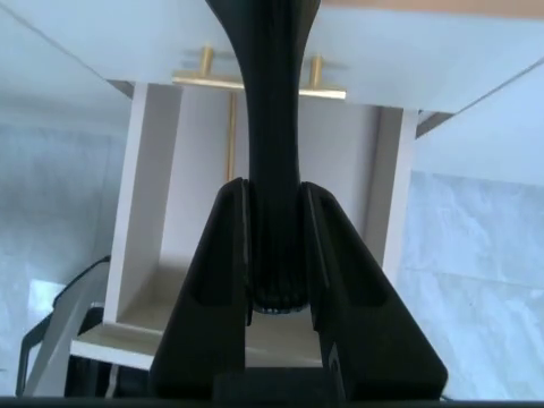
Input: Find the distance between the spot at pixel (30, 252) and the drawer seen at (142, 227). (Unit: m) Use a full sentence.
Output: The drawer seen at (142, 227) lies at a distance from the spot at pixel (30, 252) of about 0.704 m.
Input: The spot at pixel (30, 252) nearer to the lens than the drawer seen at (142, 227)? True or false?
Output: False
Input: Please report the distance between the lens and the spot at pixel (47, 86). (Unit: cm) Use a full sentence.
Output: In this image, the depth of the spot at pixel (47, 86) is roughly 49.6 cm.
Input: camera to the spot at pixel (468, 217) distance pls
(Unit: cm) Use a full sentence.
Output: The distance from the camera to the spot at pixel (468, 217) is 94.8 cm.
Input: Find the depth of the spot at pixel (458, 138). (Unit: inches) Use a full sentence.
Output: The camera sees the spot at pixel (458, 138) at a depth of 22.7 in.
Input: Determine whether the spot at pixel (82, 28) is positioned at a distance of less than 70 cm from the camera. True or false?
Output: True
